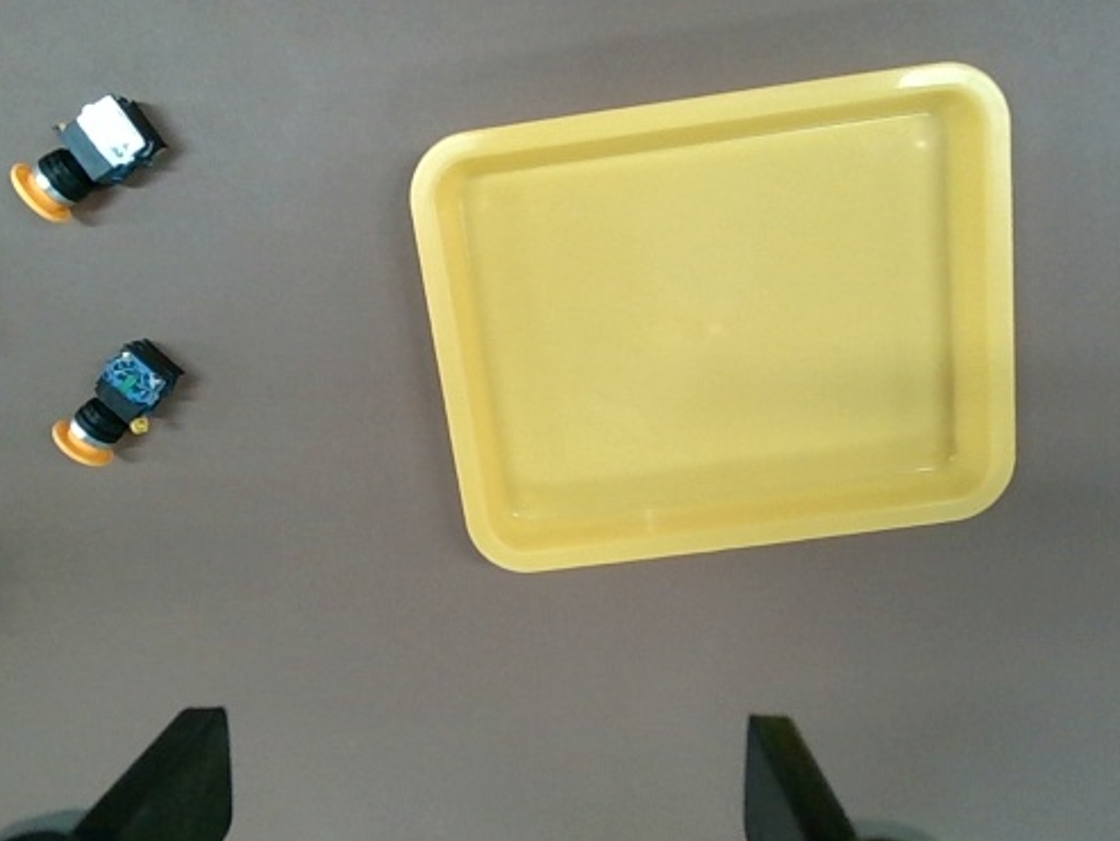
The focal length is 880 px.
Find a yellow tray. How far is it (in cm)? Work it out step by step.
Pixel: (721, 533)
Endpoints: (437, 364), (1015, 282)
Size in the image = √((1015 - 437)² + (364 - 282)²) = 584 px
Real size ≈ 33.7 cm
Distance from the camera = focal length × real size / size in the image = 880 × 33.7 / 584 = 50.8 cm
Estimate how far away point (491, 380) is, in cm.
54.7
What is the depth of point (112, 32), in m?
0.503
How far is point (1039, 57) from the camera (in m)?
0.493
